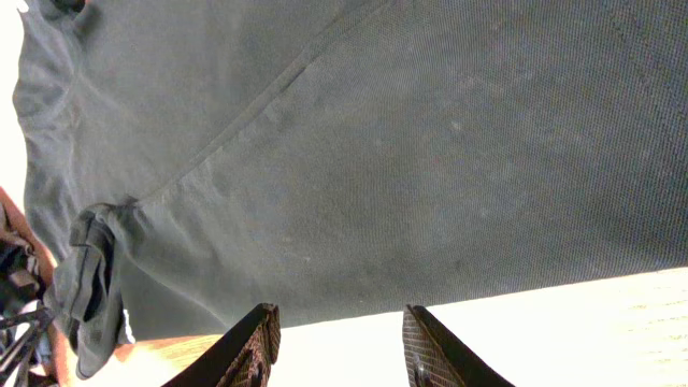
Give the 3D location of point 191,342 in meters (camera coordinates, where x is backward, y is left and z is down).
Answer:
(-0.309, 0.133, 0.134)

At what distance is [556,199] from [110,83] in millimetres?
354

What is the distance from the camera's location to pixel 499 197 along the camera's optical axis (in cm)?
15.1

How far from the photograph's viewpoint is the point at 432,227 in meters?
0.170

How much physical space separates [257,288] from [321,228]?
7.8cm

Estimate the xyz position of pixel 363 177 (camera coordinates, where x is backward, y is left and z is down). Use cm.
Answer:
(-18.6, -1.2, -0.8)

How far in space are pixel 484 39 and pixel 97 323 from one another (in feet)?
1.556

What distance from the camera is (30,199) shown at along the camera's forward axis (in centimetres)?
46.8

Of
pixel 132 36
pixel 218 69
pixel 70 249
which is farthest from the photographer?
pixel 70 249

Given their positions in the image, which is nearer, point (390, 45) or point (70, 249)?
point (390, 45)

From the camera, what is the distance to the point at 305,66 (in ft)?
0.637

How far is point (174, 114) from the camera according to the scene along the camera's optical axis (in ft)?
0.872

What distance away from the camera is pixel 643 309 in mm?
132

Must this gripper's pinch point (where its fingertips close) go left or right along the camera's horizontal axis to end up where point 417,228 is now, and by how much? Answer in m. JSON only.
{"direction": "right", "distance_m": 0.039}

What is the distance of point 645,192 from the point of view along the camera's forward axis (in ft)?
0.409

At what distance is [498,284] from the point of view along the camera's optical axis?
0.518ft

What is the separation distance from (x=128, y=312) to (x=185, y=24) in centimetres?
29.8

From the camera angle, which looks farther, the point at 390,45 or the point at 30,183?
the point at 30,183

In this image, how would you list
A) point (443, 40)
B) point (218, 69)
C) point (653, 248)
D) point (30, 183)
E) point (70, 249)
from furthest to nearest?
1. point (30, 183)
2. point (70, 249)
3. point (218, 69)
4. point (443, 40)
5. point (653, 248)

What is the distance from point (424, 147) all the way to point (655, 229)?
9.2 centimetres

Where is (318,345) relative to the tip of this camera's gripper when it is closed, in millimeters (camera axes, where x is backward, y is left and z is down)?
(-131, 14, 65)

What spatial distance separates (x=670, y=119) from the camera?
4.64 inches

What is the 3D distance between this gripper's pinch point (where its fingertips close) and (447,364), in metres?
0.038

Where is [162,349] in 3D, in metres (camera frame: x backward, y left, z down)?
(-0.340, 0.175, 0.155)

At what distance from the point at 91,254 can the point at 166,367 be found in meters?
0.147

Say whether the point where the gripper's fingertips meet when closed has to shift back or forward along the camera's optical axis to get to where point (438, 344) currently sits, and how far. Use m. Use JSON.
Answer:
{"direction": "back", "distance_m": 0.026}
